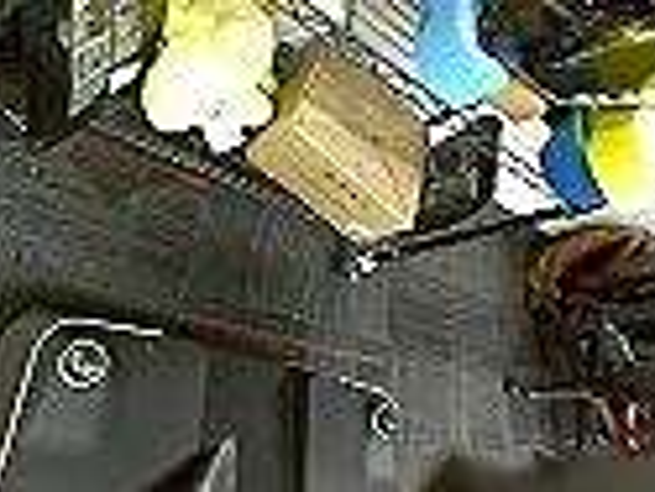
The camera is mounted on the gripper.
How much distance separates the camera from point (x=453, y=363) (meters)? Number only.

1.424

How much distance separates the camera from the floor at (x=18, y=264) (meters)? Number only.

0.740

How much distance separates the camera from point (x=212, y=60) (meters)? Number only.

0.686

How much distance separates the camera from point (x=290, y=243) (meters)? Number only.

1.126

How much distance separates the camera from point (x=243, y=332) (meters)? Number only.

0.993

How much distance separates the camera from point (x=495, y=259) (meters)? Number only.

1.691

